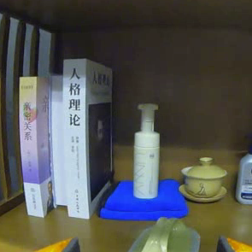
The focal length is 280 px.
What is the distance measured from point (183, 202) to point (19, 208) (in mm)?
267

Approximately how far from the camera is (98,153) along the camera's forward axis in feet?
1.503

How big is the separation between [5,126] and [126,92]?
252mm

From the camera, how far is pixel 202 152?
0.537 m

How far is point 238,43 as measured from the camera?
0.503 metres

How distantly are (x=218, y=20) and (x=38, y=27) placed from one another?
0.331 meters

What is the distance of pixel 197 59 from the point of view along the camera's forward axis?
0.526 m

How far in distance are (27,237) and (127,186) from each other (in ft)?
0.715

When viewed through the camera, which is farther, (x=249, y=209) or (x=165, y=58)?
(x=165, y=58)

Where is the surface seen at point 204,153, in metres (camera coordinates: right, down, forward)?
(0.155, 0.062, 0.536)

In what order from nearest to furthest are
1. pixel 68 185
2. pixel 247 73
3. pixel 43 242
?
pixel 43 242 → pixel 68 185 → pixel 247 73

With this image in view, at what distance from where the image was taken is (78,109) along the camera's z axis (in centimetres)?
38.8

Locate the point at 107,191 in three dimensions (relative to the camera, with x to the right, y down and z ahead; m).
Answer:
(-0.034, 0.137, 0.496)

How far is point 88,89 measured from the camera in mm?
396

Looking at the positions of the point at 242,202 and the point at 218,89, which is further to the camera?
the point at 218,89

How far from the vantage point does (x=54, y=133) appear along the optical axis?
0.423 meters

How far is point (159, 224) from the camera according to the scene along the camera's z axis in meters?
0.277

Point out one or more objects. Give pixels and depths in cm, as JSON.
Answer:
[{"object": "countertop stand books", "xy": [78, 139], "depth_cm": 39.1}, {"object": "folded blue cloth", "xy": [144, 204], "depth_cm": 40.5}, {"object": "lidded tea bowl", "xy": [202, 179], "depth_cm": 44.4}, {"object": "white pump bottle", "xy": [146, 152], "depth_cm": 45.2}]
